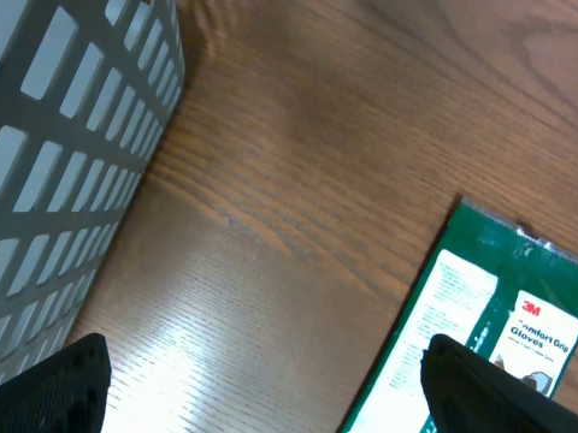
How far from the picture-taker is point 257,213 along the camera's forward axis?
323 millimetres

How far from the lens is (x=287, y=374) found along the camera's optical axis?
322mm

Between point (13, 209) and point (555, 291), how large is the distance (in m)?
0.374

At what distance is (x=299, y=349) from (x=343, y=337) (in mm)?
38

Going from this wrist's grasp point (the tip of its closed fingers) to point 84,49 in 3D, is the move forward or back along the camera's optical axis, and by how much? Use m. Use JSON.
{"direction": "forward", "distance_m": 0.029}

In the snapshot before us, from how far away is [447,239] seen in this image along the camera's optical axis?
0.327 meters

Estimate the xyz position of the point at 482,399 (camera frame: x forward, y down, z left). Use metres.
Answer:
(0.072, 0.033, -0.035)

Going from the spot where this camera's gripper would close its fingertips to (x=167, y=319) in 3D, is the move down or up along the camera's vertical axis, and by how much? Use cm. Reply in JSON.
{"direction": "down", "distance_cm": 5.1}

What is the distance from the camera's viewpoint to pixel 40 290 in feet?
0.580

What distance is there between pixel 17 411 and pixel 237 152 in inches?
10.89

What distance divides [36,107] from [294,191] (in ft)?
0.749

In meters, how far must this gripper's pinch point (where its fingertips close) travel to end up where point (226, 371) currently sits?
0.247

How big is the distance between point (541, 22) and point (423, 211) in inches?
7.62

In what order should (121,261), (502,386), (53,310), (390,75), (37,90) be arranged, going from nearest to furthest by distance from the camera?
1. (502,386)
2. (37,90)
3. (53,310)
4. (121,261)
5. (390,75)

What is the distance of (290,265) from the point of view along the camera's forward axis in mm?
324

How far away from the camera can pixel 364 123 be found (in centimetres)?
33.2

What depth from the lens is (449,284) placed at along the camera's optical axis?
12.70 inches

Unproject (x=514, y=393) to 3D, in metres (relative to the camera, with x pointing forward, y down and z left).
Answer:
(0.066, 0.029, -0.037)

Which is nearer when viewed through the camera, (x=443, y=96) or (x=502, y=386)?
(x=502, y=386)

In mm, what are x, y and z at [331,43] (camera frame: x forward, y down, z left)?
(331, -145, -35)

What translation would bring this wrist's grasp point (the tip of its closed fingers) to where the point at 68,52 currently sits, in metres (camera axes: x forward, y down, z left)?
(0.021, -0.084, 0.061)

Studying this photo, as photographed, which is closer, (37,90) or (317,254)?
(37,90)

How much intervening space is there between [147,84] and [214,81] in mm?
134

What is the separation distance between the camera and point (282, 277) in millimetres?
324

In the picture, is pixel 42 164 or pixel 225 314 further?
pixel 225 314

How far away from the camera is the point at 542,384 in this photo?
32.1 centimetres

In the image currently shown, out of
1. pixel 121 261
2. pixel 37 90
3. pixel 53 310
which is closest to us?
pixel 37 90
